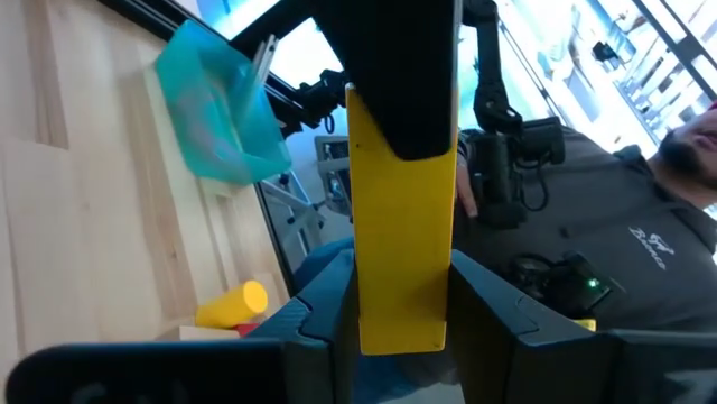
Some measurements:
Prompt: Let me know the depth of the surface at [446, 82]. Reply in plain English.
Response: Relative to the camera, the surface at [446, 82] sits at a depth of 6.7 centimeters.

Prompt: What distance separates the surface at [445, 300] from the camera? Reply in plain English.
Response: As far as I can tell, the surface at [445, 300] is 9.7 centimeters from the camera.

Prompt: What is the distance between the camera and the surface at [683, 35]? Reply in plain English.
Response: The distance from the camera to the surface at [683, 35] is 285.9 centimeters.

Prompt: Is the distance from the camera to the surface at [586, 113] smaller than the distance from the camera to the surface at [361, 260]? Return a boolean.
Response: False

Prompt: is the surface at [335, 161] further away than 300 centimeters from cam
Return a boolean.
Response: False

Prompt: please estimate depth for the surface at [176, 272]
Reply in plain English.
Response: As far as I can tell, the surface at [176, 272] is 33.1 centimeters from the camera.

